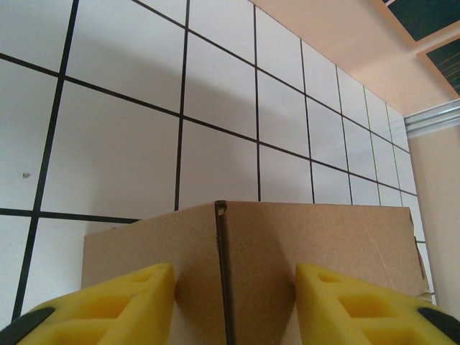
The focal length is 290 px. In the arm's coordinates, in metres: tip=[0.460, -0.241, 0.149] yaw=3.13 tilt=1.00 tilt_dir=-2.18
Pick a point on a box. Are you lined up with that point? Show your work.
Box: pixel (233, 251)
Spot straight below the gripper: (232, 277)
Gap right in the image ≈ -0.010 m
Gap up in the image ≈ 0.008 m
Image right, in the arm's axes = (cos(yaw), sin(yaw)) = (cos(3.13), sin(3.13)) = (-1.000, 0.012)
Image up, in the arm's axes = (-sin(yaw), cos(yaw)) = (-0.012, -1.000)
Move = gap right · image right + gap up · image up = -0.010 · (-1.000, 0.012) + 0.008 · (-0.012, -1.000) = (0.010, -0.008) m
Goal = tip + move = (0.460, -0.241) + (0.010, -0.008) = (0.470, -0.249) m
Distance to move = √(0.010² + (-0.008)²) = 0.013 m
Lined up (within 0.02 m)? 0.013 < 0.02, so yes
